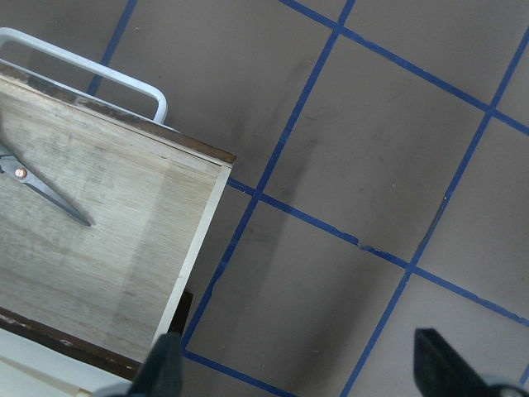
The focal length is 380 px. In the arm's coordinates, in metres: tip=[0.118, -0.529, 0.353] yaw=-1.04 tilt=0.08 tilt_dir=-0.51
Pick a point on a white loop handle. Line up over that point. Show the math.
White loop handle: pixel (8, 35)
Going straight down, the gripper lands at: (257, 228)
Offset right in the image ≈ -0.225 m
Offset up in the image ≈ 0.199 m
Image right, in the arm's axes = (cos(yaw), sin(yaw)) = (cos(-1.04), sin(-1.04)) = (0.506, -0.862)
Image up, in the arm's axes = (-sin(yaw), cos(yaw)) = (0.862, 0.506)
Move = offset right · image right + offset up · image up = -0.225 · (0.506, -0.862) + 0.199 · (0.862, 0.506) = (0.058, 0.295) m
Goal = tip + move = (0.118, -0.529) + (0.058, 0.295) = (0.176, -0.234) m
Distance to move = √(0.058² + 0.295²) = 0.301 m
Already lined up (within 0.02 m)? 0.301 ≥ 0.02, so no
